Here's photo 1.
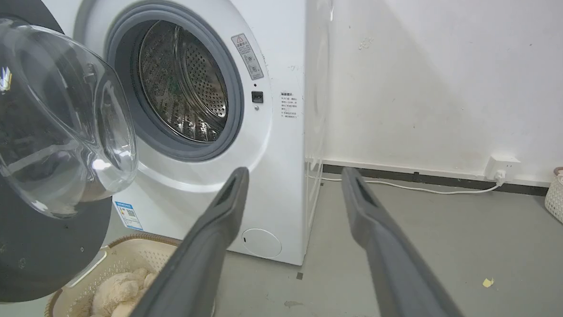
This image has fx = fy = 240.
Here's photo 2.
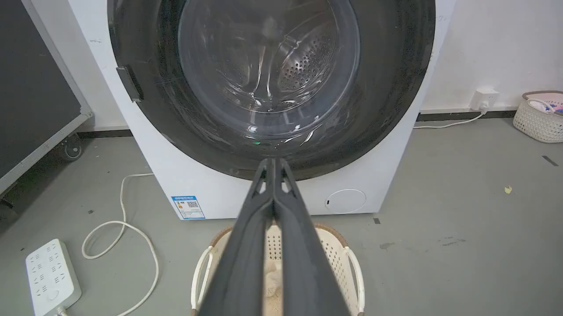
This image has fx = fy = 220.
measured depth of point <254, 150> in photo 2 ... 44.2 centimetres.
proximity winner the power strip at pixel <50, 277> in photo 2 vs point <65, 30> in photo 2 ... The power strip at pixel <50, 277> in photo 2.
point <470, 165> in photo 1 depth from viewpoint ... 88.6 centimetres.
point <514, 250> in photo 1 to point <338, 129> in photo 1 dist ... 69.3 centimetres.
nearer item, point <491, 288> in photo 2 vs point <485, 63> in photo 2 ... Point <491, 288> in photo 2.
